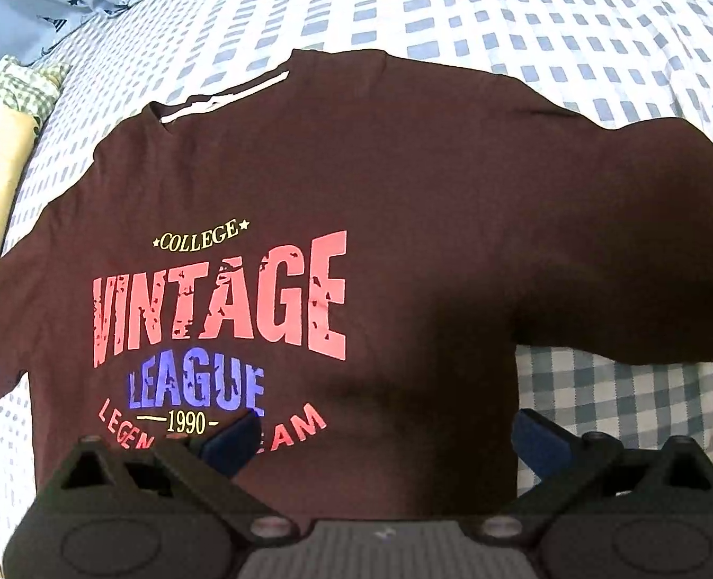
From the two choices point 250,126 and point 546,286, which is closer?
point 546,286

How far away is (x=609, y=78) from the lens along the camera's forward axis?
26.9cm

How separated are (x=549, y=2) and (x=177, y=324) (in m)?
0.522

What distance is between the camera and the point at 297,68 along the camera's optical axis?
1.233 feet

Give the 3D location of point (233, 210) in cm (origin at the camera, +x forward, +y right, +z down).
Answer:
(33.0, -10.7, -6.9)

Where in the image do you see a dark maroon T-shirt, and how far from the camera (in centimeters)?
[382,189], 28.9 centimeters

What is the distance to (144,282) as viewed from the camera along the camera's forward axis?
0.342 meters

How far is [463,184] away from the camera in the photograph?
0.888 ft

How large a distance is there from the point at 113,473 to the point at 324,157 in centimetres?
29.2

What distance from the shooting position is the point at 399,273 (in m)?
0.265

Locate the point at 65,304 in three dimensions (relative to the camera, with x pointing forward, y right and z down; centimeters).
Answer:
(37.1, -34.3, 1.0)

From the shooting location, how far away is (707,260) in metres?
0.187

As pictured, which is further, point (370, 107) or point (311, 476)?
point (370, 107)

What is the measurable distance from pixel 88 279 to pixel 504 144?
0.435 m

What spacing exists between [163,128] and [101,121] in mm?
246

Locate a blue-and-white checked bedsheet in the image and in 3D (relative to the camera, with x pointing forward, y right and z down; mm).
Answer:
(541, 30), at (314, 184, -276)

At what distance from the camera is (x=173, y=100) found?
0.446 metres

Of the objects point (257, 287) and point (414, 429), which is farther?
point (257, 287)

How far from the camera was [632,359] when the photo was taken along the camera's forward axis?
20.7cm
